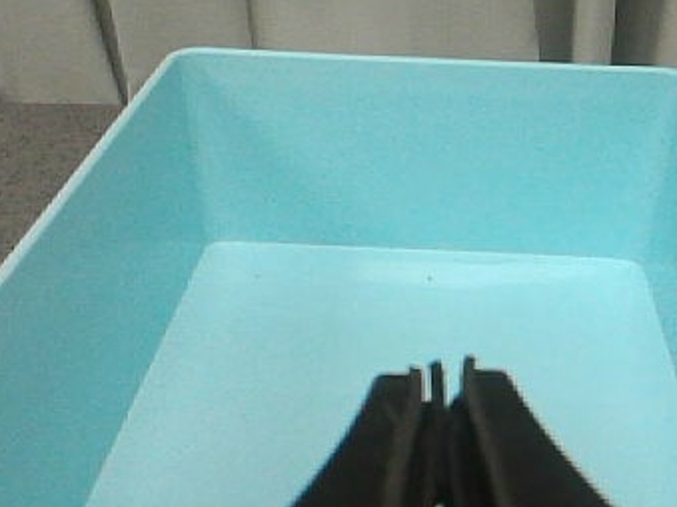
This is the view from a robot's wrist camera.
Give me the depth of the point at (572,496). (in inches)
About 3.4in.
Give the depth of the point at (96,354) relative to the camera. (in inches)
About 14.5in.
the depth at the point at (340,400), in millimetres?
About 403mm.
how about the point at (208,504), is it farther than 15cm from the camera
Yes
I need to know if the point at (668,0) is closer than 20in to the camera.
No
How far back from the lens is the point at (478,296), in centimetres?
Estimated at 46.4cm.
